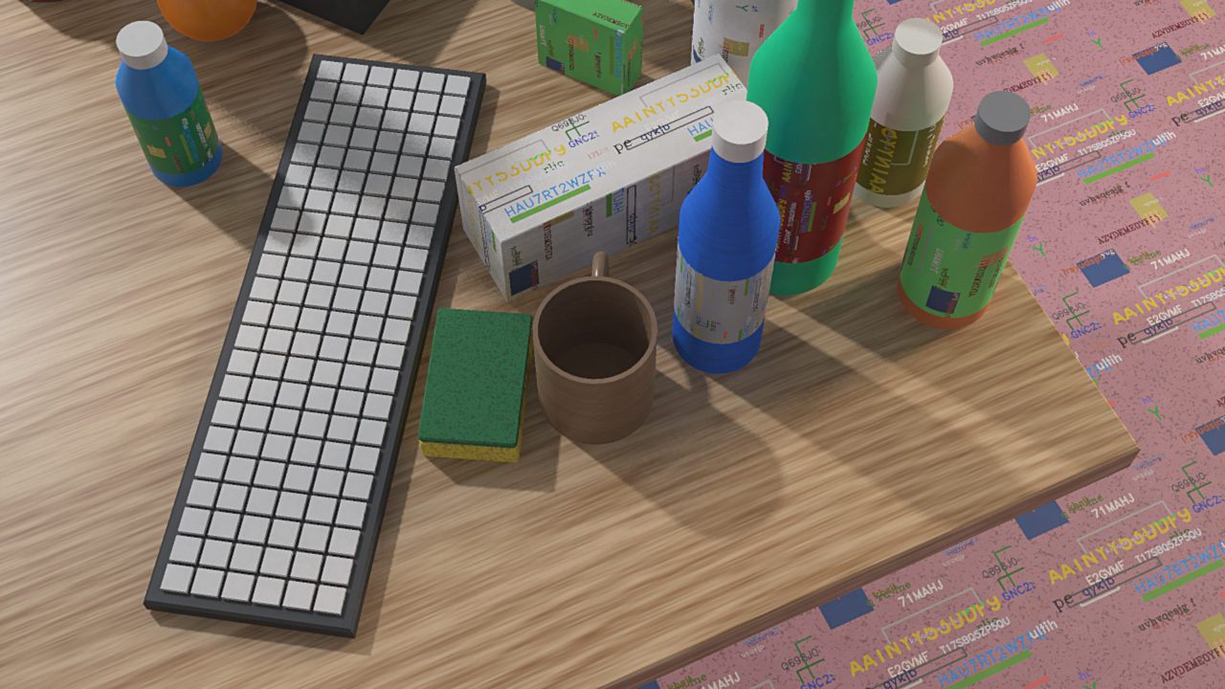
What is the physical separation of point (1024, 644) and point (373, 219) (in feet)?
3.312

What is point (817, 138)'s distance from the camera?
925 millimetres

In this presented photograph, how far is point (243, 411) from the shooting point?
3.335 ft

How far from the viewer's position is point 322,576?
0.957 metres

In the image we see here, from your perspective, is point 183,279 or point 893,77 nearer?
point 893,77

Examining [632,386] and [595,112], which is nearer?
[632,386]

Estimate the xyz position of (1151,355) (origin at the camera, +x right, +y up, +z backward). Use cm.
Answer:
(66.6, -1.4, -194.6)

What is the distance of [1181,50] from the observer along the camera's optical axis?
2188 millimetres

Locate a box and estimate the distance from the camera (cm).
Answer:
(593, 179), 103.4 cm

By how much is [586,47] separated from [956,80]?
114.9cm

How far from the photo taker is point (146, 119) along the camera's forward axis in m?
1.056

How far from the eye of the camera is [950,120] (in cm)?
212.8

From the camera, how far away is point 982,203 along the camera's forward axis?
94.2 centimetres

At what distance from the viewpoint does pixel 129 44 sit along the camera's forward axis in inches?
40.21

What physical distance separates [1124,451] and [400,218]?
0.506m

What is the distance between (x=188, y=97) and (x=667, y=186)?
32.7cm

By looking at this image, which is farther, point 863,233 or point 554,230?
point 863,233

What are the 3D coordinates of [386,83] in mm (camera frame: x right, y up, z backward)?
(-165, 190, -1147)
